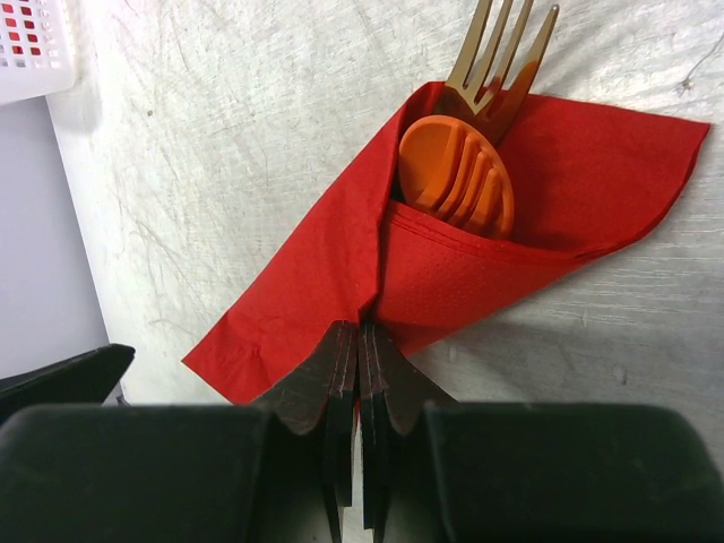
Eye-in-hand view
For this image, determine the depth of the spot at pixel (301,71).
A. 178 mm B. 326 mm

A

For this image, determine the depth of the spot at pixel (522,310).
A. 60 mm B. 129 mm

B

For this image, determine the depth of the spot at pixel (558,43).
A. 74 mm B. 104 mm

B

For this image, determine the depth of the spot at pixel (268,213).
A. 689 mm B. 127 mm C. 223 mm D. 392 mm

C

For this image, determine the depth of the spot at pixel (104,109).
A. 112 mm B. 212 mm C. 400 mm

C

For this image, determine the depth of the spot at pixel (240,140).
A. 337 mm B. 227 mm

B

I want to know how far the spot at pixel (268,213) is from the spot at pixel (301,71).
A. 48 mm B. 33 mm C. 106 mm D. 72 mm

D

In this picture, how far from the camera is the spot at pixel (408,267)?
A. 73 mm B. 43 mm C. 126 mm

C

